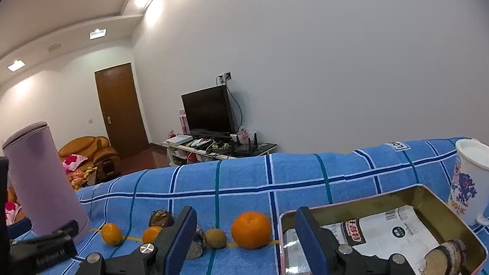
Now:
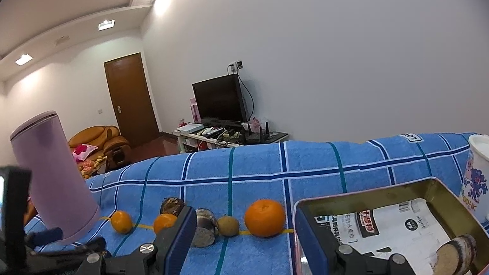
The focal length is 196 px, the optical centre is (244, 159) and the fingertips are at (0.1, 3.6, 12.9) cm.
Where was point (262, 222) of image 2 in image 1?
[248, 234]
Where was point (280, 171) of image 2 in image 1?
[266, 184]
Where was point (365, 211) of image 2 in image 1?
[351, 220]
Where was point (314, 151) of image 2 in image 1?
[300, 163]
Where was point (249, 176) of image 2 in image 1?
[236, 188]
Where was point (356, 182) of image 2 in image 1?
[342, 192]
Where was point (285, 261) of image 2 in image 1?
[272, 272]
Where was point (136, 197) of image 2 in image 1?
[125, 209]
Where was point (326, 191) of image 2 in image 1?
[312, 203]
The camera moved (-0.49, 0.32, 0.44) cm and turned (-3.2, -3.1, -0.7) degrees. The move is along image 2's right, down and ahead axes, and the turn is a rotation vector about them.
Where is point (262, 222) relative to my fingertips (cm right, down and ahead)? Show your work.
Same point in image 1: (248, 234)
Lens distortion: small
Without the rotation = (248, 234) rotated by (3.2, 3.1, 0.7) degrees = (258, 222)
Disparity in x = 258 - 262 = -4 px, too small to triangulate
Depth ≈ 20.8 cm
Right of the camera ≈ 2.0 cm
Down from the camera ≈ 6.9 cm
From the fingertips = (right, down, depth) - fingertips = (2.0, 6.9, 20.8) - (0.1, 3.6, 12.9) = (1.9, 3.3, 7.9) cm
Would closing now pinch that exact spot? no
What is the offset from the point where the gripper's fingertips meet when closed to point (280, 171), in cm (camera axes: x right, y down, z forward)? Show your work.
Same point in image 1: (266, 184)
Lens distortion: small
Without the rotation = (266, 184) rotated by (3.2, 3.1, 0.7) degrees = (276, 173)
Disparity in x = 276 - 280 = -4 px, too small to triangulate
Depth ≈ 26.7 cm
Right of the camera = (x - centre x) × depth / focal length = (280 - 244) × 26.7 / 196 = 4.9 cm
Down from the camera = (y - centre y) × depth / focal length = (171 - 159) × 26.7 / 196 = 1.6 cm
From the fingertips = (right, down, depth) - fingertips = (4.9, 1.6, 26.7) - (0.1, 3.6, 12.9) = (4.8, -2.0, 13.8) cm
Would closing now pinch that exact spot? no
